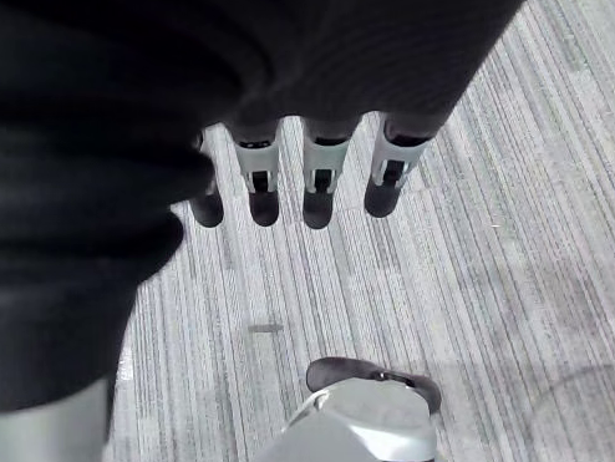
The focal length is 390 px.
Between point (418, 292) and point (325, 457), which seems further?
point (418, 292)

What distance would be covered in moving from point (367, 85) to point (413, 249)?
0.564 meters

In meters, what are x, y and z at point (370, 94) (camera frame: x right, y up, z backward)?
(0.013, 0.030, -0.090)

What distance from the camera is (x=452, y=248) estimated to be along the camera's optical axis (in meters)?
0.621

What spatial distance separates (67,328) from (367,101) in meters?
0.076

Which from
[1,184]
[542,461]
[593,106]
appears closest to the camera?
[1,184]

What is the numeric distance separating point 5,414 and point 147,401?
640 mm

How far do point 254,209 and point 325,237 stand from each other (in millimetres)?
463

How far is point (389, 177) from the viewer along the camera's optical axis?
157 mm

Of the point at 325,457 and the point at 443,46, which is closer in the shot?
the point at 443,46

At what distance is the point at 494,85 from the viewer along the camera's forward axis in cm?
67.3

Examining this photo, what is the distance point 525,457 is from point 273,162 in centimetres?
59.6

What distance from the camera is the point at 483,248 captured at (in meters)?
0.617

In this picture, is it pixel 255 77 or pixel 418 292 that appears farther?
pixel 418 292

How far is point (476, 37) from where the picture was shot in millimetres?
80

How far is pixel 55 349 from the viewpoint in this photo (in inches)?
2.30

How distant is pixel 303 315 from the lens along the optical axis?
605 millimetres

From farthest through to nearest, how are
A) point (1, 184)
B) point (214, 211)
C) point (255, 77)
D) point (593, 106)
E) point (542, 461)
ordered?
point (593, 106) → point (542, 461) → point (214, 211) → point (255, 77) → point (1, 184)

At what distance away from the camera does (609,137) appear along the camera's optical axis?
633mm

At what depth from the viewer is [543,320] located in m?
0.581

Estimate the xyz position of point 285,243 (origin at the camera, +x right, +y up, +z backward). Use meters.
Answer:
(-0.036, -0.020, -0.632)

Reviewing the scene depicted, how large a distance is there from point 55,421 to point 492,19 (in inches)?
4.18

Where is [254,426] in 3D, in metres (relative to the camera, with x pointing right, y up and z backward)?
(-0.080, -0.295, -0.575)
